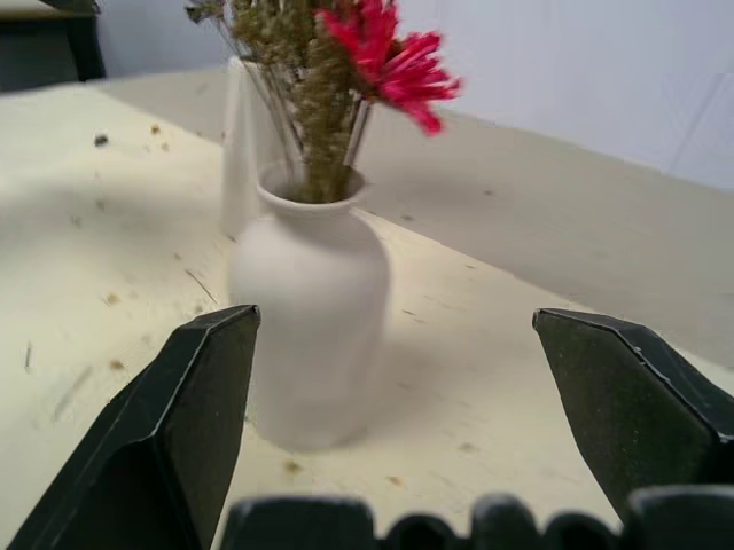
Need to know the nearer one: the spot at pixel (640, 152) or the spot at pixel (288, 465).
spot at pixel (288, 465)
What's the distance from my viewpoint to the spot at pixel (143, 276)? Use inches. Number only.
13.6
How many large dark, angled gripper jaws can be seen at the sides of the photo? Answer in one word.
Two
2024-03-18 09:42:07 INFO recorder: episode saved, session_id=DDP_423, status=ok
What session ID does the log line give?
DDP_423
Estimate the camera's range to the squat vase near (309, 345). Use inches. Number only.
7.5
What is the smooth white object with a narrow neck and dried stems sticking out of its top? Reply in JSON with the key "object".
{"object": "vase"}
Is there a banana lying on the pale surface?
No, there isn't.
